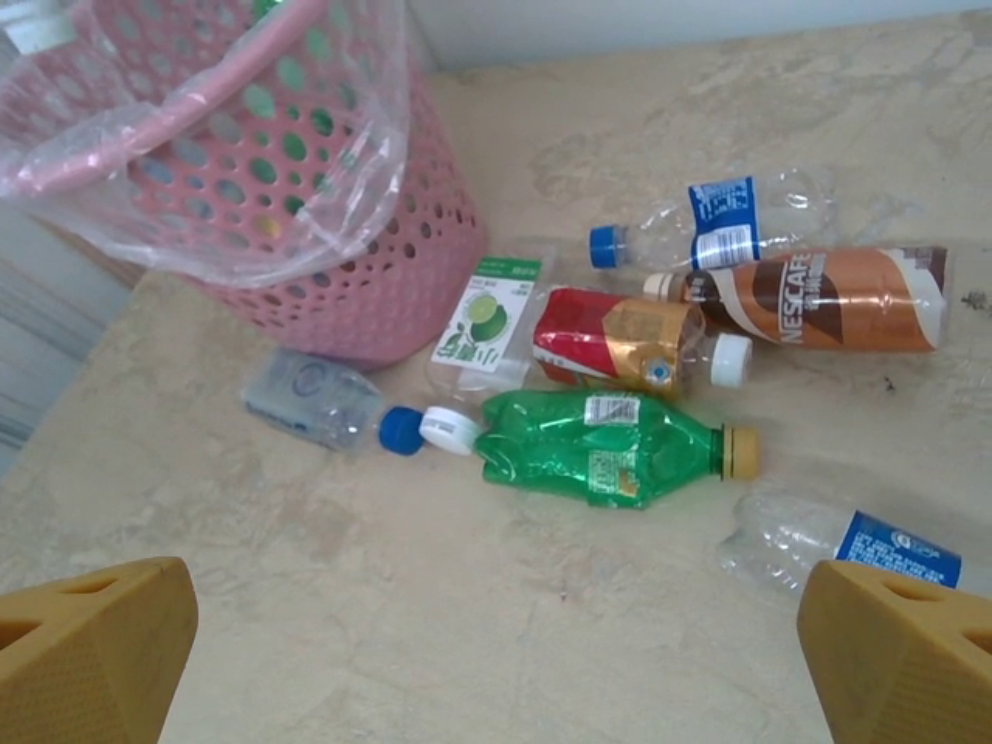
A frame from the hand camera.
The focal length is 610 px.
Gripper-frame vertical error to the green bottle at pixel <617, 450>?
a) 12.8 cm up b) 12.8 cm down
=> b) 12.8 cm down
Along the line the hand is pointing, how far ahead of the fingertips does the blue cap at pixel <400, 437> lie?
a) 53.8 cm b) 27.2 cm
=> b) 27.2 cm
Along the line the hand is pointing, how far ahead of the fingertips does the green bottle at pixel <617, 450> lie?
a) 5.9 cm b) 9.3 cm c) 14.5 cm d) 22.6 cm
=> d) 22.6 cm
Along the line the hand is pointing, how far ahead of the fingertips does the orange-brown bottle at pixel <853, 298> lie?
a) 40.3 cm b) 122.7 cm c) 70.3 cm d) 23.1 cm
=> d) 23.1 cm
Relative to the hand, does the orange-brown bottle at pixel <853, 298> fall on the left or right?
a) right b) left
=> a) right
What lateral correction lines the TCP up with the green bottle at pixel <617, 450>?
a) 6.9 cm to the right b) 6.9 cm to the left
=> a) 6.9 cm to the right
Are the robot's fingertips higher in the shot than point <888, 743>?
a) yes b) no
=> a) yes
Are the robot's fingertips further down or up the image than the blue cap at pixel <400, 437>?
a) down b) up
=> a) down
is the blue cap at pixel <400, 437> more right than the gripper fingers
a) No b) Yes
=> a) No
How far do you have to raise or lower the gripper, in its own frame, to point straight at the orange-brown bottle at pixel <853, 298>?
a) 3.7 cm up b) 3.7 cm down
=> b) 3.7 cm down
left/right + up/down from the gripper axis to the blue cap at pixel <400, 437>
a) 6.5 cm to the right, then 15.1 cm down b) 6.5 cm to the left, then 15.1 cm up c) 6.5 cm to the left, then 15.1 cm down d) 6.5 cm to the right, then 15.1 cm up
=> c) 6.5 cm to the left, then 15.1 cm down
